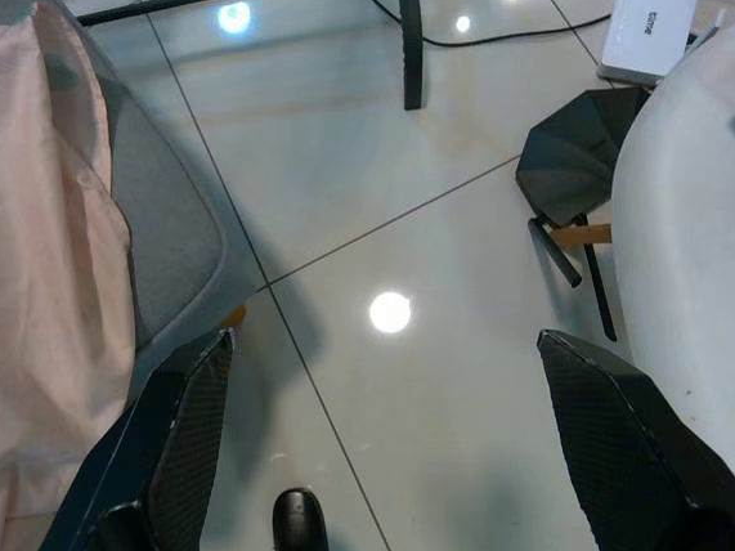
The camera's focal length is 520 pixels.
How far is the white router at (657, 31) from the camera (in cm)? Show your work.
True size ≈ 10.5 cm
Edge pixels: (611, 20), (686, 38)
Size in the image = sqrt((686 - 611)^2 + (38 - 20)^2) = 77 px
Depth = focal length * true size / size in the image = 520 * 10.5 / 77 = 70.9 cm
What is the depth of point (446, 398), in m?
0.696
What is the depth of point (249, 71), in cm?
84.3
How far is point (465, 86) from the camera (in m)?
0.807
